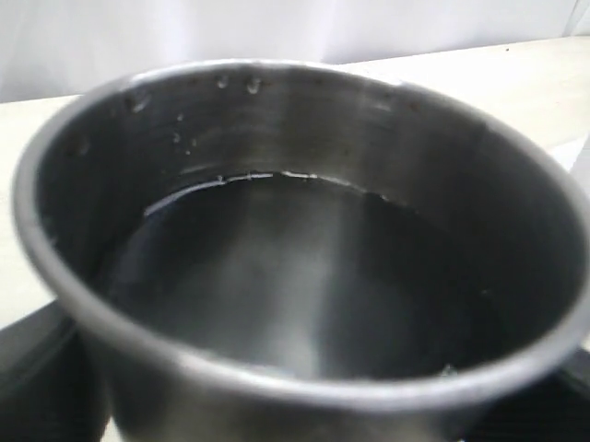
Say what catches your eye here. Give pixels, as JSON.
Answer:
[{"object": "tumbler", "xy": [304, 275]}]

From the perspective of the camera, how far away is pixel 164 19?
1.353ft

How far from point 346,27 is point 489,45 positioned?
27.1cm

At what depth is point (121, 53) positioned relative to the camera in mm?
409

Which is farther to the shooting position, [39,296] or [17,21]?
[17,21]

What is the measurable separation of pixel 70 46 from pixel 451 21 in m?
0.457

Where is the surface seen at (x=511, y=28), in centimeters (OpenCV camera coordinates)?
(31.6, -25.0, 66.5)

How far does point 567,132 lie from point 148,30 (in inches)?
16.21

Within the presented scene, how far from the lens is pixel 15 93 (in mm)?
387

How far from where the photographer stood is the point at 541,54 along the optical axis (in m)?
0.655

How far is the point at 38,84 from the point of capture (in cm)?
39.1

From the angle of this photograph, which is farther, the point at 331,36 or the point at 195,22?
the point at 331,36

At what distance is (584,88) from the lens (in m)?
0.558

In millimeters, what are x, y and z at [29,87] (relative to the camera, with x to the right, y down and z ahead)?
(-223, -96, 390)

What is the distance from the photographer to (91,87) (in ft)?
1.356

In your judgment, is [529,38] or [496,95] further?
[529,38]

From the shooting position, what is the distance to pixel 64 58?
389mm
